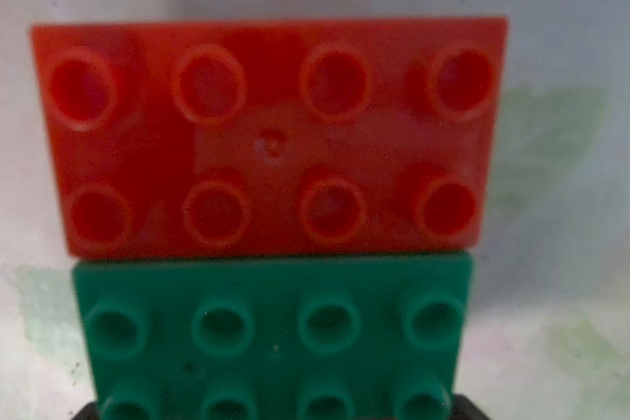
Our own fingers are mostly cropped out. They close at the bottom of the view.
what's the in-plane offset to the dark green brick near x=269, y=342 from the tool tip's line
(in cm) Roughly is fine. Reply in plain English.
About 0 centimeters to the right and 4 centimeters up.
